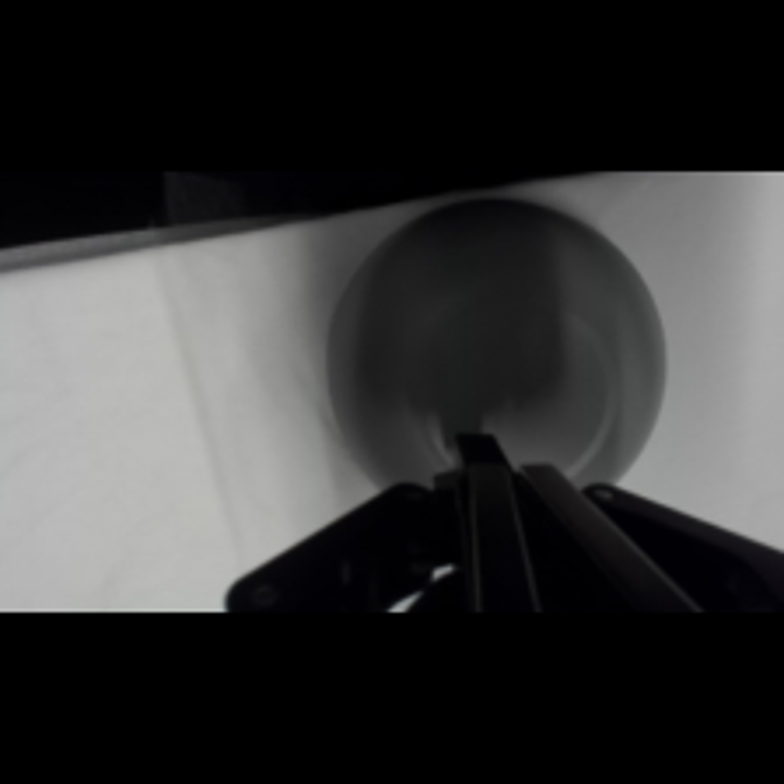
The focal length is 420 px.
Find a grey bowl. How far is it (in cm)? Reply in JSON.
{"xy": [516, 323], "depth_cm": 17.3}
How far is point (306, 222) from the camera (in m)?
0.212
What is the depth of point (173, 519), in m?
0.251
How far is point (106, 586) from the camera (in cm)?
26.2
